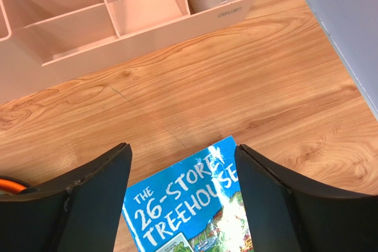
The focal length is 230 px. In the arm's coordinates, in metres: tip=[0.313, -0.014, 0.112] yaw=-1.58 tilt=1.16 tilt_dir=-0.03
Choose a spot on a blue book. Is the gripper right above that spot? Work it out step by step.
Blue book: pixel (198, 205)
Where the gripper would land: (178, 163)
Error right in the image ≈ 0.018 m
Error up in the image ≈ -0.039 m
Image right, in the arm's axes = (cos(yaw), sin(yaw)) = (cos(-1.58), sin(-1.58)) = (-0.009, -1.000)
Image up, in the arm's axes = (-sin(yaw), cos(yaw)) = (1.000, -0.009)
Move = error right × image right + error up × image up = 0.018 × (-0.009, -1.000) + (-0.039) × (1.000, -0.009) = (-0.039, -0.018) m
New position = tip + move = (0.313, -0.014) + (-0.039, -0.018) = (0.274, -0.032) m
Length of the move = √((-0.039)² + (-0.018)²) = 0.043 m
Lined up (within 0.02 m)? 0.043 ≥ 0.02, so no
